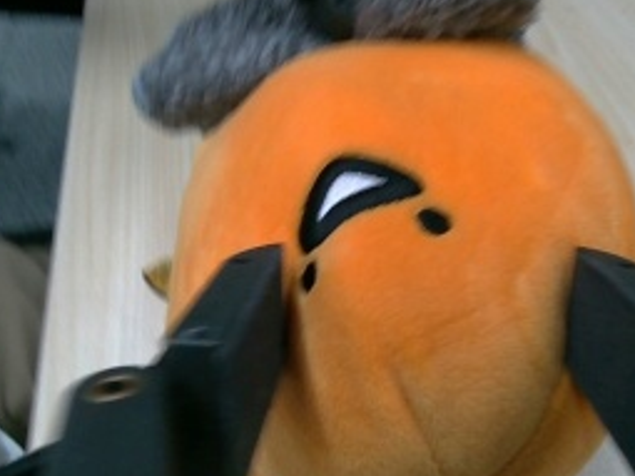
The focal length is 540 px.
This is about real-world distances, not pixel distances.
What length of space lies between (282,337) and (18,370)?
238 mm

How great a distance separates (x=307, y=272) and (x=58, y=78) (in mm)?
1484

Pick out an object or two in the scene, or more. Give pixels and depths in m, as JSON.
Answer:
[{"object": "stitched black-and-white eye", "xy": [354, 195], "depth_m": 0.098}]

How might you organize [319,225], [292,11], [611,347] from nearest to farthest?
[611,347] → [319,225] → [292,11]

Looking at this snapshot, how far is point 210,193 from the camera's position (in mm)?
119

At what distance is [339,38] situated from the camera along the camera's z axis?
16.4 centimetres

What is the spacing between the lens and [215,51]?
180 millimetres

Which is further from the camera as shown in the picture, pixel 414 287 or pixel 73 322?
pixel 73 322

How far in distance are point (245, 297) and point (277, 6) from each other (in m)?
0.126

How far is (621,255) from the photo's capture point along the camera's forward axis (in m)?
0.096

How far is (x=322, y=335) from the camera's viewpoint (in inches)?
3.46

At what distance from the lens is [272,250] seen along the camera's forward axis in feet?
0.316

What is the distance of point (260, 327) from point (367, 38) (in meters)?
0.106

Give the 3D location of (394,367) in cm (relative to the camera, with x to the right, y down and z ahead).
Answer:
(1.2, 2.0, 8.4)

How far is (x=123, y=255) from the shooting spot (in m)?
0.218

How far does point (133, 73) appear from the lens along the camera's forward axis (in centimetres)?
29.0

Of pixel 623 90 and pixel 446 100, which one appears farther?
pixel 623 90

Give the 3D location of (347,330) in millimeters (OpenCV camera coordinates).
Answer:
(5, 15, 86)
